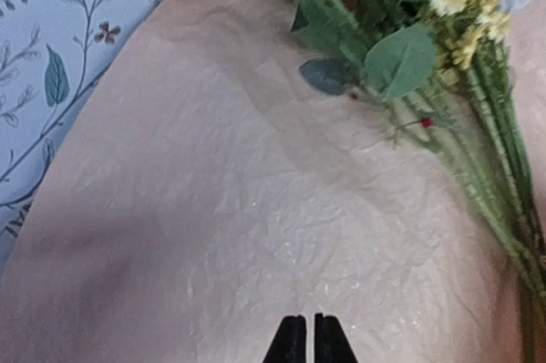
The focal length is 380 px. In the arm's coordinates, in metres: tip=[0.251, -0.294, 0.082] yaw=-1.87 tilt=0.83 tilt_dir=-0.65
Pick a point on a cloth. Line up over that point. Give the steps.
Cloth: at (217, 199)
Spot straight below the gripper: (254, 301)
Gap right in the image ~ -0.018 m
Gap up in the image ~ 0.046 m
Image right, in the arm's axes = (cos(yaw), sin(yaw)) = (cos(-1.87), sin(-1.87)) = (-0.295, -0.956)
Image up, in the arm's axes = (-sin(yaw), cos(yaw)) = (0.956, -0.295)
Move = gap right * image right + gap up * image up = -0.018 * (-0.295, -0.956) + 0.046 * (0.956, -0.295) = (0.049, 0.004) m
Goal = tip + move = (0.251, -0.294) + (0.049, 0.004) = (0.300, -0.290) m
Distance to move = sqrt(0.049**2 + 0.004**2) = 0.049 m
Lined up to begin with (within 0.02 m)? 0.049 >= 0.02, so no
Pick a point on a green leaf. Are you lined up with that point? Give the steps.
Green leaf: at (402, 60)
Spot straight below the gripper: (254, 301)
Gap right in the image ~ 0.051 m
Gap up in the image ~ 0.103 m
Image right, in the arm's axes = (cos(yaw), sin(yaw)) = (cos(-1.87), sin(-1.87)) = (-0.295, -0.956)
Image up, in the arm's axes = (-sin(yaw), cos(yaw)) = (0.956, -0.295)
Move = gap right * image right + gap up * image up = 0.051 * (-0.295, -0.956) + 0.103 * (0.956, -0.295) = (0.083, -0.079) m
Goal = tip + move = (0.251, -0.294) + (0.083, -0.079) = (0.334, -0.373) m
Distance to move = sqrt(0.083**2 + (-0.079)**2) = 0.115 m
Lined up (within 0.02 m)? 0.115 >= 0.02, so no
